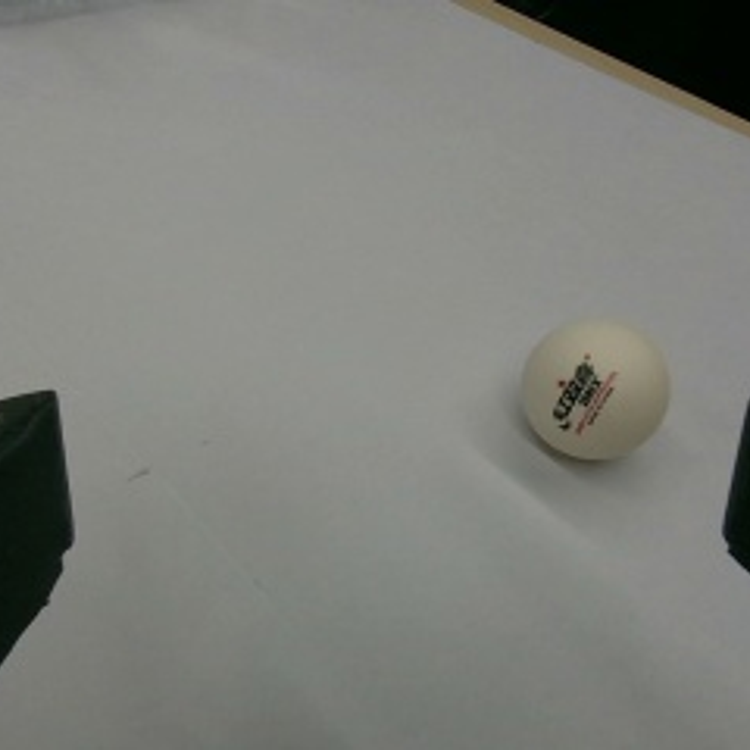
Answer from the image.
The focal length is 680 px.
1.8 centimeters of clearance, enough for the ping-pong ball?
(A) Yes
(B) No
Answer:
(B)
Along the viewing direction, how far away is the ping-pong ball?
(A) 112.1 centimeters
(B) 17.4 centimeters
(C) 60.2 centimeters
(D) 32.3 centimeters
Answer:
(B)
